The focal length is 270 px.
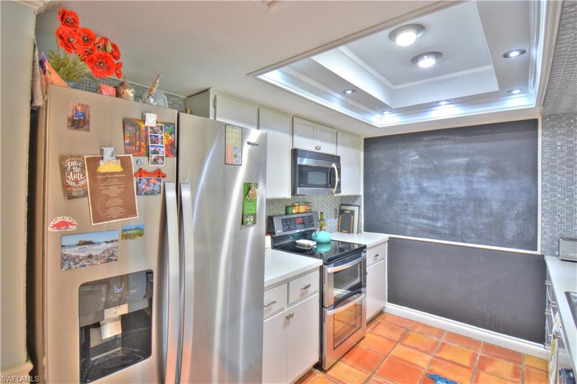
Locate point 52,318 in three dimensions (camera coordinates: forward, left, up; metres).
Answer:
(0.86, 0.74, -0.39)

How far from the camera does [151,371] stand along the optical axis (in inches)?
41.8

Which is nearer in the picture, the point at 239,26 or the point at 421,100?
the point at 239,26

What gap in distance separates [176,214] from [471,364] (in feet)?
9.16

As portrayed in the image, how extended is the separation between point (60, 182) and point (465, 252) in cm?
336

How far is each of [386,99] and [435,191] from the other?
4.12 feet

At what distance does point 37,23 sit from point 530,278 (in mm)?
3886

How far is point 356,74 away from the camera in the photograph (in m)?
2.06

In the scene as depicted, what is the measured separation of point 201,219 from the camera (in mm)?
1233

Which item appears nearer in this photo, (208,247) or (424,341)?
(208,247)

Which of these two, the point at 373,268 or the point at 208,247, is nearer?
the point at 208,247

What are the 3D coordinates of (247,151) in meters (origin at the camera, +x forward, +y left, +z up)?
(1.44, 0.22, 0.21)

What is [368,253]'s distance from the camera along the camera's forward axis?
292cm

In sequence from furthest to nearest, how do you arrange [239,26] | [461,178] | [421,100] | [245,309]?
[461,178], [421,100], [245,309], [239,26]

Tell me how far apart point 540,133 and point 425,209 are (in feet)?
3.98

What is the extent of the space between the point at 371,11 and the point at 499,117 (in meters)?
2.26

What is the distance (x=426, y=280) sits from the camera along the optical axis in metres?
3.10

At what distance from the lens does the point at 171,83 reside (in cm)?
175

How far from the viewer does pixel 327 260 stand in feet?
7.21

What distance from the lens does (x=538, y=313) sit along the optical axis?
253 centimetres

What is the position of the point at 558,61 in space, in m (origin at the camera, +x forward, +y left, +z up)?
(1.32, -1.29, 0.63)

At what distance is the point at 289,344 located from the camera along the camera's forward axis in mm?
1941

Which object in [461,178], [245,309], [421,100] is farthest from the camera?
[461,178]
